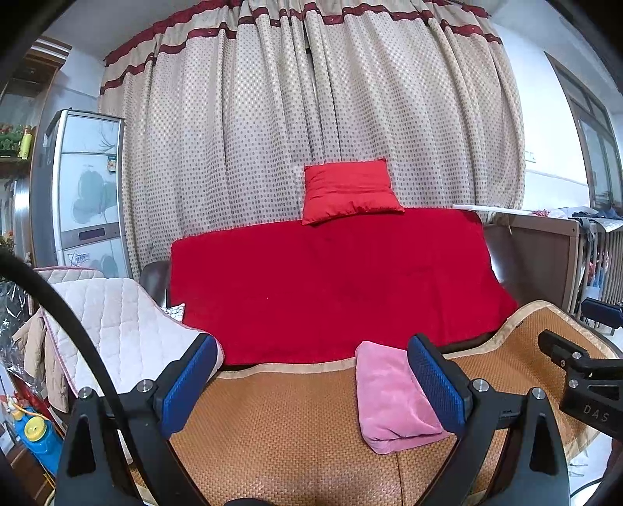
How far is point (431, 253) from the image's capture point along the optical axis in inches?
30.73

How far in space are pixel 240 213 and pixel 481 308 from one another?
44.07 inches

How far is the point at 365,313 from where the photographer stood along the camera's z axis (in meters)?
0.761

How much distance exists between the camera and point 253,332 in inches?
30.58

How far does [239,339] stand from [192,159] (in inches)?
36.30

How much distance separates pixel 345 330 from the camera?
0.747 m

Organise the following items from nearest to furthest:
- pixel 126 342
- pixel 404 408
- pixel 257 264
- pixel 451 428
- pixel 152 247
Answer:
pixel 451 428, pixel 404 408, pixel 126 342, pixel 257 264, pixel 152 247

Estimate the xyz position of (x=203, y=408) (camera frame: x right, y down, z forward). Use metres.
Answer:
(-0.284, 0.375, 0.499)

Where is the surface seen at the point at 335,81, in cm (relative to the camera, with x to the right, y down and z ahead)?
(12.6, -94.7, 94.3)

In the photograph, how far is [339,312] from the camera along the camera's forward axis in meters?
0.776

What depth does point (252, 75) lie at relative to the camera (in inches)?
35.95

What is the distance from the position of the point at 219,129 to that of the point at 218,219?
18.62 inches

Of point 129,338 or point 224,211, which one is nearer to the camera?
point 129,338

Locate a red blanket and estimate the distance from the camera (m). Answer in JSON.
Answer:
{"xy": [331, 284], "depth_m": 0.813}

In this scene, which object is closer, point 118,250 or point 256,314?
point 256,314

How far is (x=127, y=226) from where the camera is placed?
3.520ft

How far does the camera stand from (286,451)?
0.375m

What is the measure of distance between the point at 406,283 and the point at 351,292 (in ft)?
0.629
